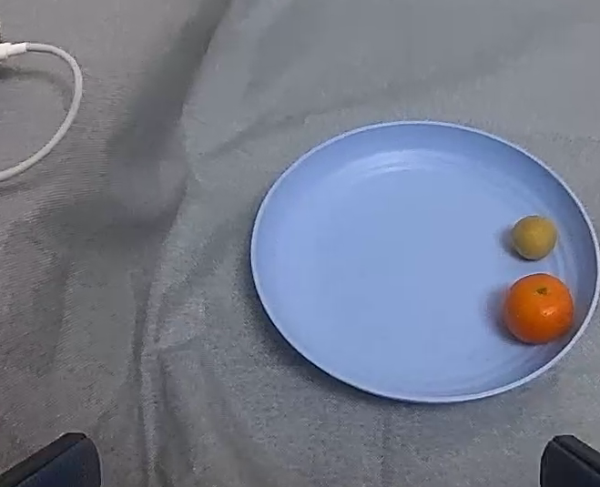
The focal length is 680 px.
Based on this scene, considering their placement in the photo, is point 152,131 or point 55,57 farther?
point 152,131

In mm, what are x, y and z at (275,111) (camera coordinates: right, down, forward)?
(-19, -98, 496)

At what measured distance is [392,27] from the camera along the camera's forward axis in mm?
554

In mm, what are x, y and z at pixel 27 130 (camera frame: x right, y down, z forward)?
(-122, -51, 284)

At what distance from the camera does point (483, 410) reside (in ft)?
1.103

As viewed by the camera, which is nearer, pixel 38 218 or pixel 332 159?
pixel 38 218

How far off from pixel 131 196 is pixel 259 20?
279mm

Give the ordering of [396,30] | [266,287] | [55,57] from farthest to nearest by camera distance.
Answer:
[396,30] > [266,287] > [55,57]

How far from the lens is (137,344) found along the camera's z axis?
35.3 cm

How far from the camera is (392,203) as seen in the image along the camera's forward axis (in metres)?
0.420

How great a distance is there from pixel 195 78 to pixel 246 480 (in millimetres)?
295

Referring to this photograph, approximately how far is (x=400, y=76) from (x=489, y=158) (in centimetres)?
12.3

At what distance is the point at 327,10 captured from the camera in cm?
58.1

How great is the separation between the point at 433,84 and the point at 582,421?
28.1 cm

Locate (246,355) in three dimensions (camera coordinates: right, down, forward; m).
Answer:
(-0.030, 0.061, 0.366)

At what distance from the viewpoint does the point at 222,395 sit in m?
0.351

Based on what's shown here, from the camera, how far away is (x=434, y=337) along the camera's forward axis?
36.1cm

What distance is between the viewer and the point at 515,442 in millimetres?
324

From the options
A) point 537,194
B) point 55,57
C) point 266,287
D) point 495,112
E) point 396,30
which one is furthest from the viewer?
point 396,30

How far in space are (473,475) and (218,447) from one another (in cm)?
12.9

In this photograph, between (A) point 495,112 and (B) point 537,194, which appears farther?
(A) point 495,112

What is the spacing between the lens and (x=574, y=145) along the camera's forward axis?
1.486ft
